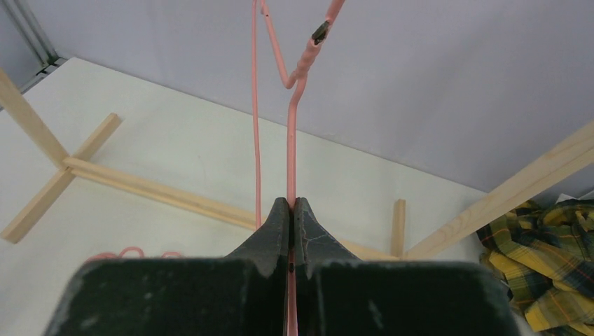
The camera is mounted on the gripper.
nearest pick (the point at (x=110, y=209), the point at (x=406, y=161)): the point at (x=110, y=209)
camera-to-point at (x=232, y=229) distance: 21 in
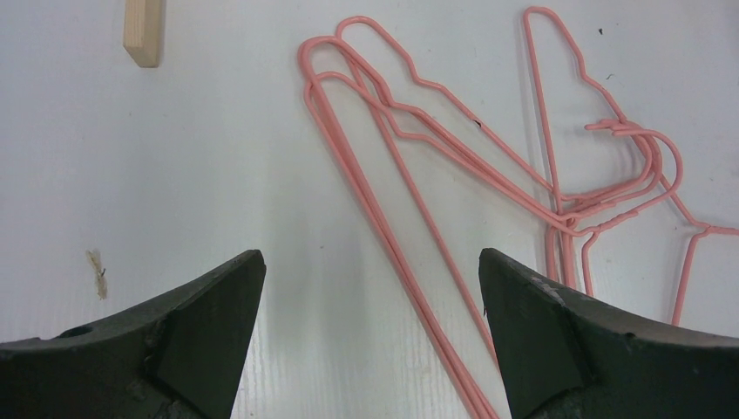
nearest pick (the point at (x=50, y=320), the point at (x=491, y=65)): the point at (x=50, y=320)
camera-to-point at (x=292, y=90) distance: 11 in
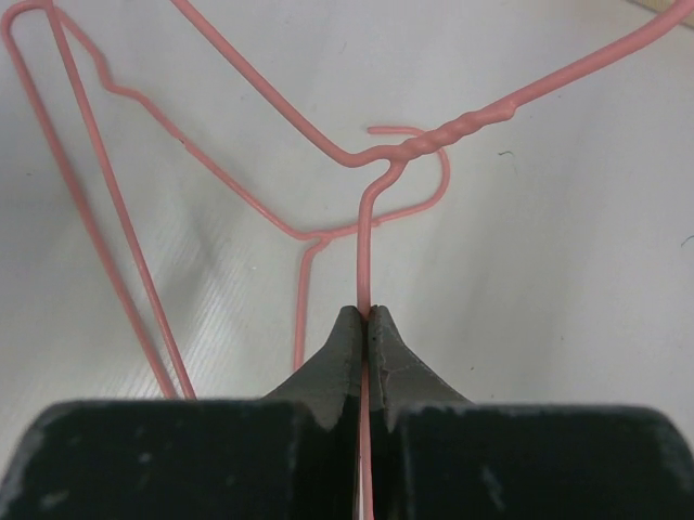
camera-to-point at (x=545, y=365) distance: 11 in
